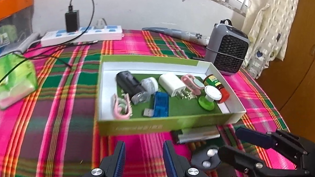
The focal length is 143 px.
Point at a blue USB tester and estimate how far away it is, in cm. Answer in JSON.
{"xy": [161, 104], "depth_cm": 20.8}
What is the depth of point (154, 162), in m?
0.16
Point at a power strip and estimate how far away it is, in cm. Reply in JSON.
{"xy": [83, 33], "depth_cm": 34.0}
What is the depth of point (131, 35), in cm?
42.0
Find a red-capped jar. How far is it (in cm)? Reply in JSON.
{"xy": [219, 88], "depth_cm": 23.9}
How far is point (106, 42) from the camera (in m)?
0.36
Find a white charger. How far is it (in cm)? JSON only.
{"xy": [170, 84], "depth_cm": 23.4}
